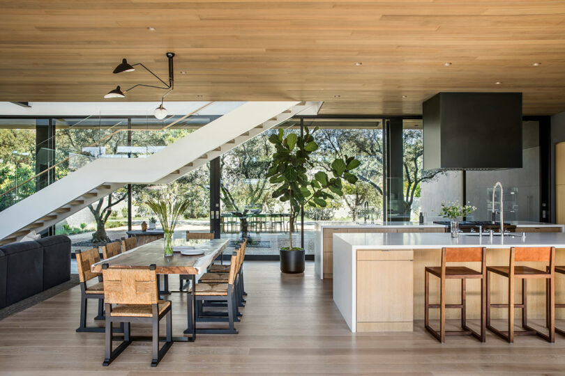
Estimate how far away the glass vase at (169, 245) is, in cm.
421.1
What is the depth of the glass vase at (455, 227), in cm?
434.4
